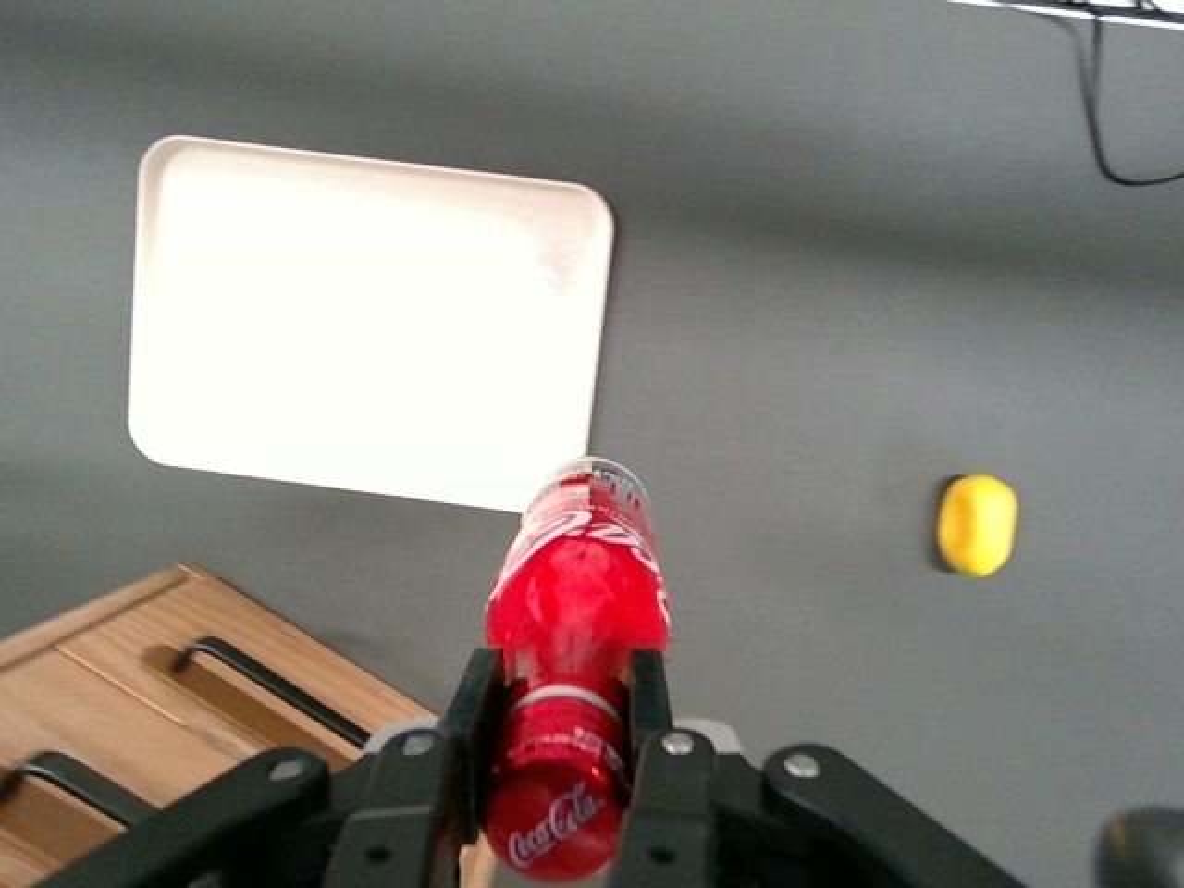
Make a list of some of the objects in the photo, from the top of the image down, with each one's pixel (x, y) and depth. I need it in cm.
- black cable: [1088, 63], 54.6 cm
- white tray: [433, 333], 58.0 cm
- yellow block: [975, 526], 55.6 cm
- wooden drawer cabinet: [98, 685], 43.7 cm

